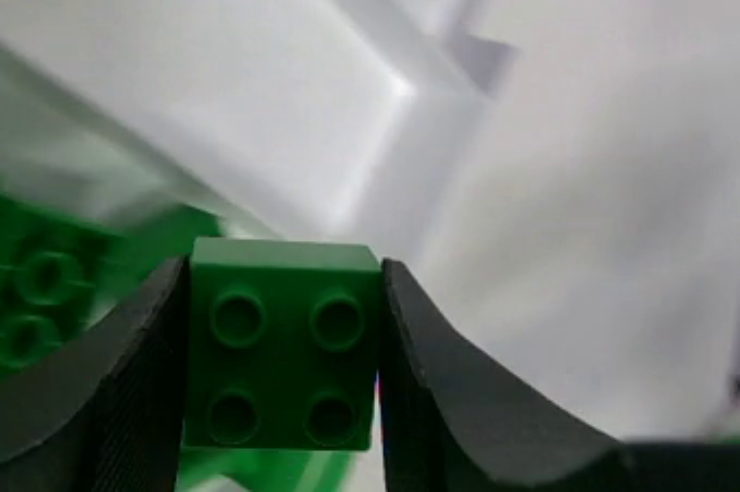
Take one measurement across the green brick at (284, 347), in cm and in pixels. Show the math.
Actual span ≈ 3.2 cm
Edges: (281, 448), (289, 243)
Span in pixels = √((289 − 281)² + (448 − 243)²) = 205 px
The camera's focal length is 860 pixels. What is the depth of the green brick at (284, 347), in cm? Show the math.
Distance from the camera = focal length × actual span / span in pixels = 860 × 3.2 / 205 = 13.4 cm
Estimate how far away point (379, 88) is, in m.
0.311
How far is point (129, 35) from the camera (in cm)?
23.1
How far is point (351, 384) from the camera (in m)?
0.134
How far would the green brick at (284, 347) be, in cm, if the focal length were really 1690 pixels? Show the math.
Distance from the camera = focal length × actual span / span in pixels = 1690 × 3.2 / 205 = 26.4 cm
